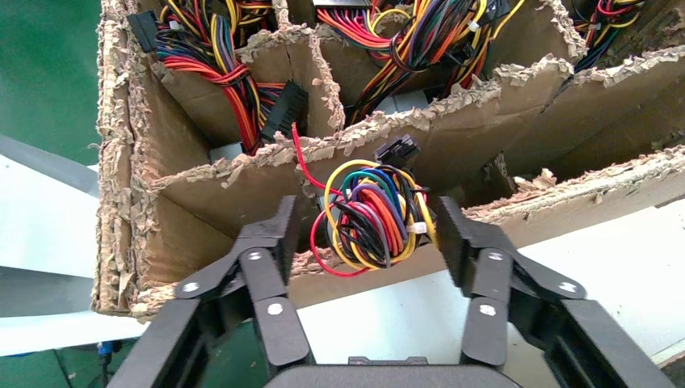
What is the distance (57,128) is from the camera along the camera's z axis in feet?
5.125

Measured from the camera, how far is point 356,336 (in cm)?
42.3

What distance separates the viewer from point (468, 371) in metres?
0.068

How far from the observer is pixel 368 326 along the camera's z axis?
0.426 m

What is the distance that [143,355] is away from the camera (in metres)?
0.077

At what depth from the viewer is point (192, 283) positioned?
10.1cm
